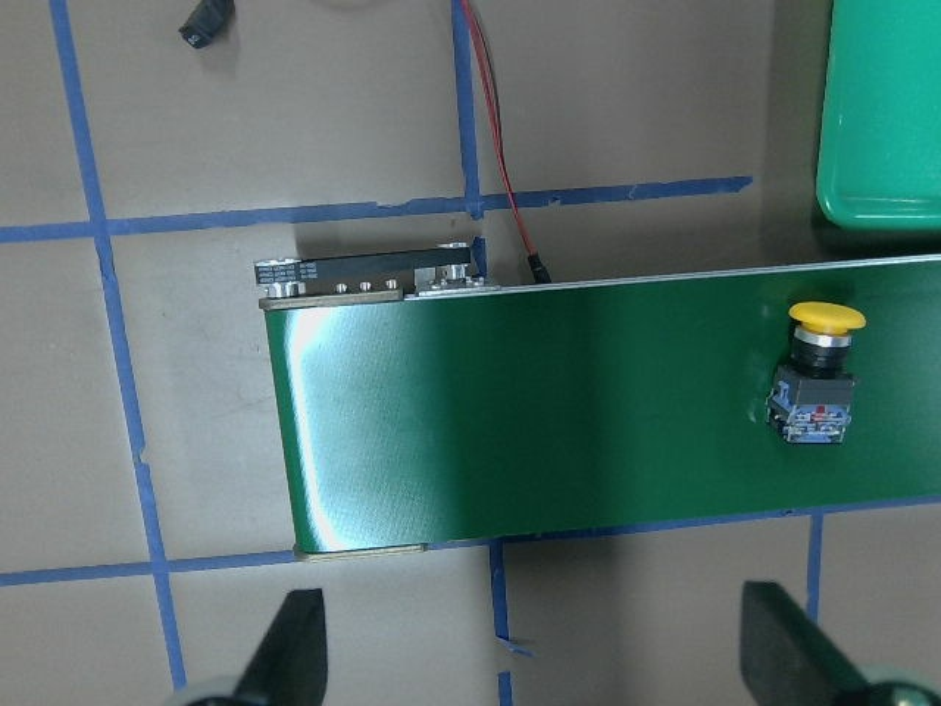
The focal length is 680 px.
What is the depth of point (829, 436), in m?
0.397
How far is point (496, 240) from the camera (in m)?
0.447
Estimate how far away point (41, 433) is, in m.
0.458
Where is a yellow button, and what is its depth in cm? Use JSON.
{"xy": [831, 319], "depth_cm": 38.1}
